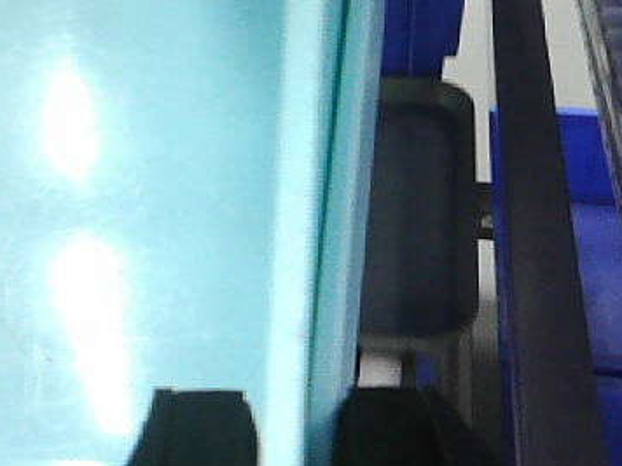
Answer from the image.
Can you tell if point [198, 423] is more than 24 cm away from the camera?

no

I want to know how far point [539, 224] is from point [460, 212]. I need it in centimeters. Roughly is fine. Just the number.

5

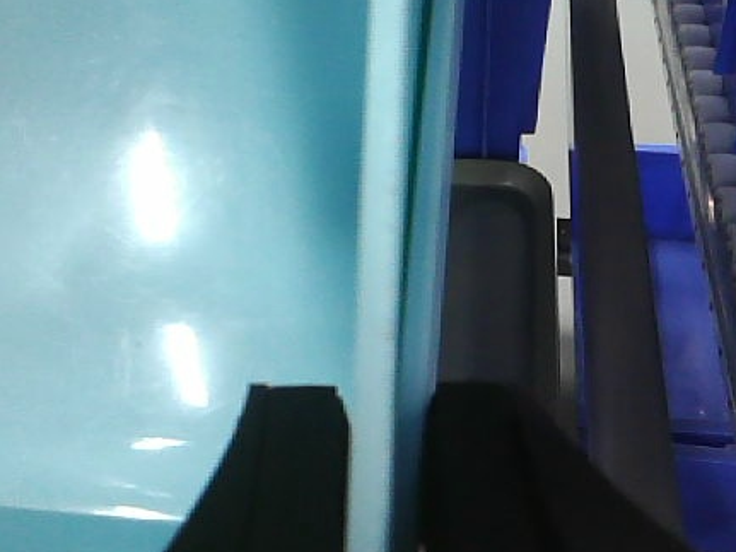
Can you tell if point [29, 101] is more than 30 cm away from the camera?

no

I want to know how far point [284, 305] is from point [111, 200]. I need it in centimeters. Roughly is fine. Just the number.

5

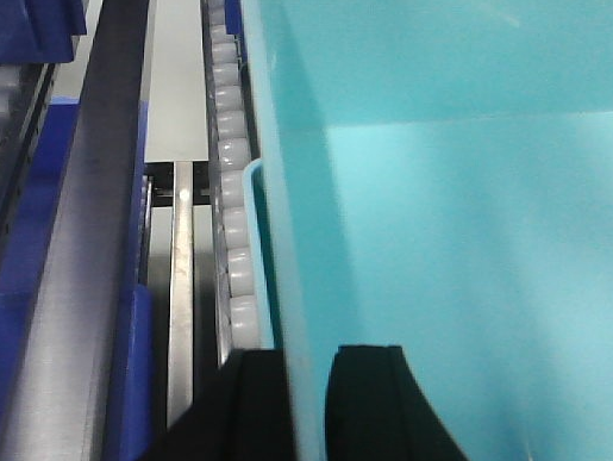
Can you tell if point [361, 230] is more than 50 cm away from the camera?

no

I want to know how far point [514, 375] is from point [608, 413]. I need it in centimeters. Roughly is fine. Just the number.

3

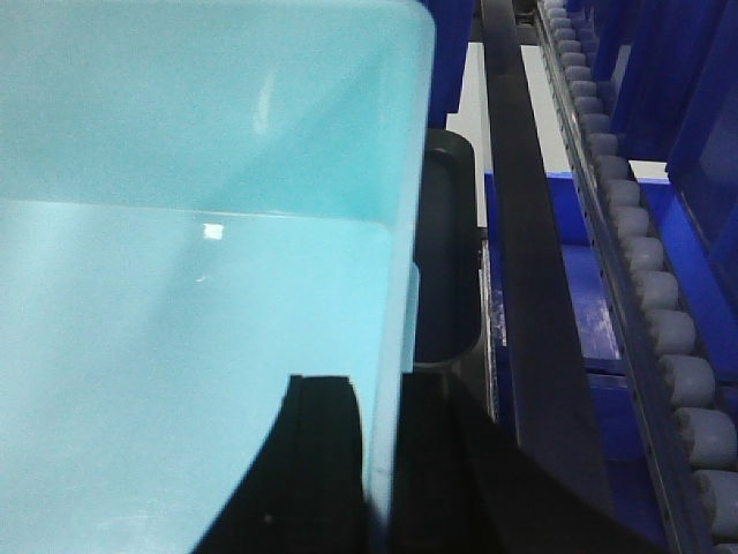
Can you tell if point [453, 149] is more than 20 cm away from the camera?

yes

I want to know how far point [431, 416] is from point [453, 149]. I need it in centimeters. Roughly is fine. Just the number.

39

